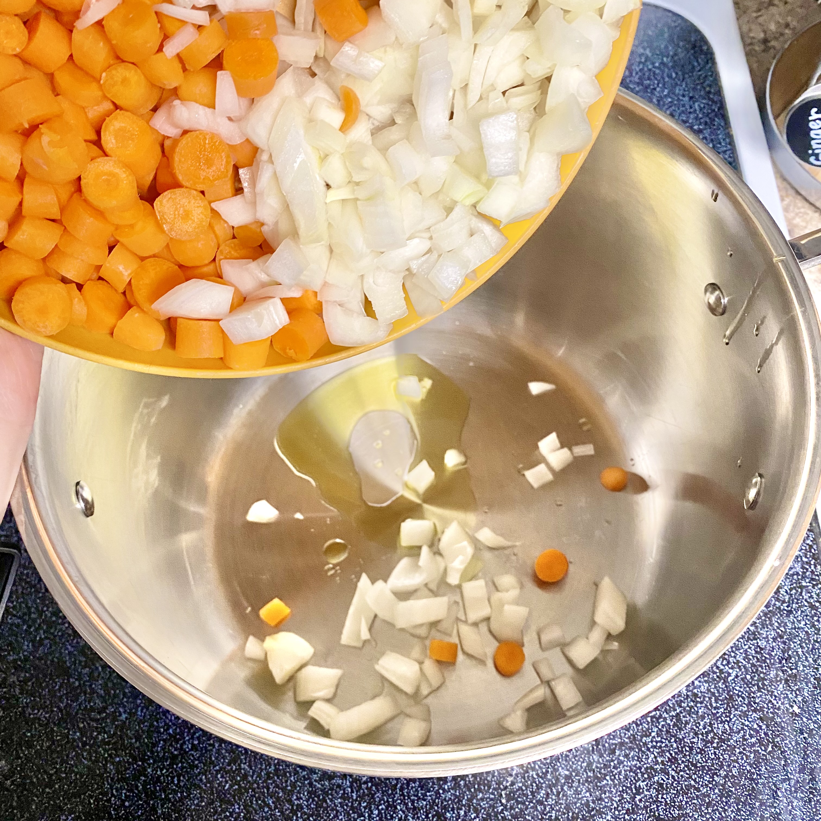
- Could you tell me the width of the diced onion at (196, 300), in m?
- 0.013 m
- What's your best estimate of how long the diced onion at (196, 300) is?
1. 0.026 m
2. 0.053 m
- 1
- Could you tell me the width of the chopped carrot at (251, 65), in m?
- 0.018 m
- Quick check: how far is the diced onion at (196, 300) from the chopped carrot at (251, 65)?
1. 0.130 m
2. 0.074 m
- 2
